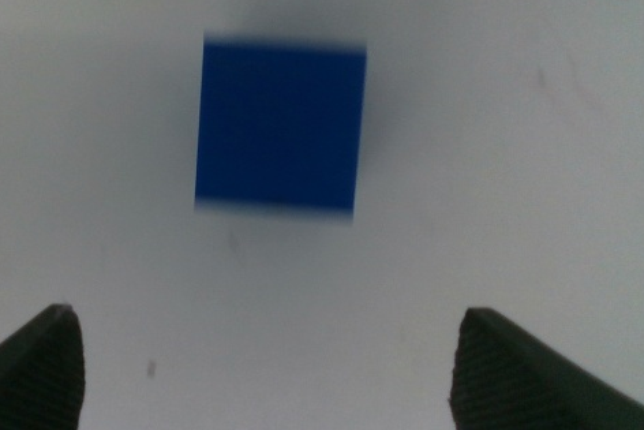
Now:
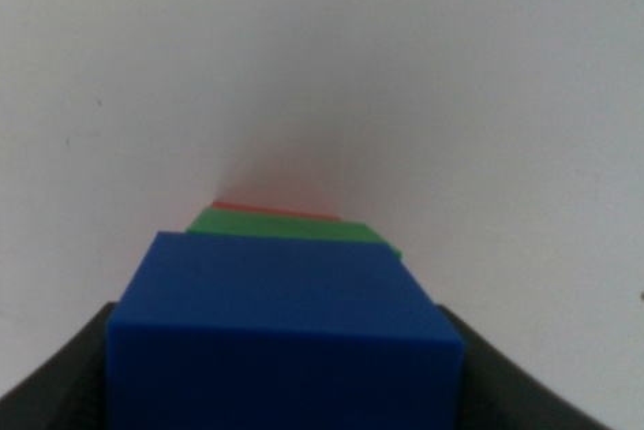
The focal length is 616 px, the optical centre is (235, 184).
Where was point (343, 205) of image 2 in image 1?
out of view
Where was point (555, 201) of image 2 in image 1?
[69, 271]
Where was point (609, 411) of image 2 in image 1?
out of view
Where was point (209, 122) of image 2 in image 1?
out of view
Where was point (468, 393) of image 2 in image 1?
on the gripper
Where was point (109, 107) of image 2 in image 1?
out of view
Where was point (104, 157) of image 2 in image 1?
out of view
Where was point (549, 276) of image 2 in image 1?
hidden
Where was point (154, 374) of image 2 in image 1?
moved
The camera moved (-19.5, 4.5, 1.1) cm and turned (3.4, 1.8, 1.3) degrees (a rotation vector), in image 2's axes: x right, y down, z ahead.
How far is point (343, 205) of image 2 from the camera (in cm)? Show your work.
Match in image 1: out of view, so can't triangulate
Depth by eye ~ 23.7 cm
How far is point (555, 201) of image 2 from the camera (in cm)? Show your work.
Match in image 1: (69, 271)
Lens distortion: small
Corrected for the turn = (69, 271) rotated by (-3.4, -1.8, -1.3) degrees = (49, 314)
Parallax in x = 49 - 555 = -506 px
Pixels from centre = 49 - 235 = -186 px
Depth = (focal length * move right - pixels from centre * move ahead) / parallax = (616 * (-19.5) - (-186) * 1.1) / (-506) = (-12012 - (-204.6)) / (-506) = -11807.4 / (-506) = 23.3 cm
